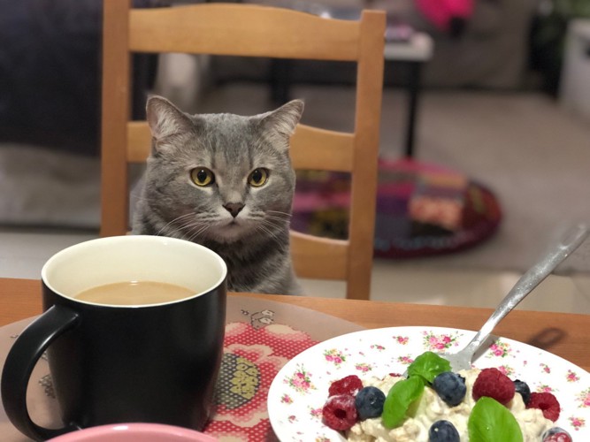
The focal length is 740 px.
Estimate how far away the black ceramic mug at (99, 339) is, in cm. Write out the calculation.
Endpoints: (8, 352), (222, 352)
True size ≈ 12.8 cm
Size in the image = 222 - 8 = 214 px
Distance from the camera = focal length × true size / size in the image = 740 × 12.8 / 214 = 44.3 cm
